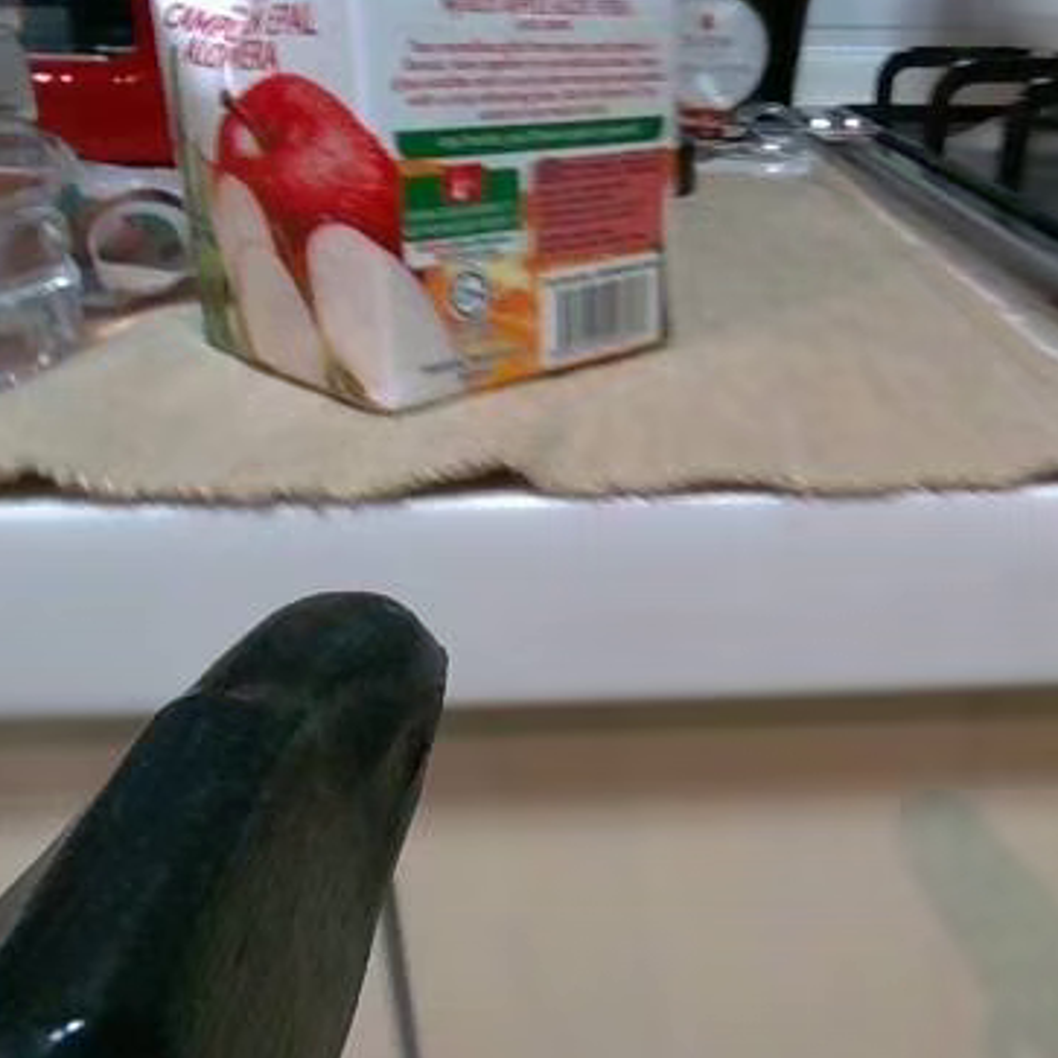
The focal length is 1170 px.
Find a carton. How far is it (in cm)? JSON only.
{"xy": [426, 150], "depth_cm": 18.5}
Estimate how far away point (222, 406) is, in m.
0.199
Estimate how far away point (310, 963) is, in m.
0.073
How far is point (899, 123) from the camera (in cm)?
51.3
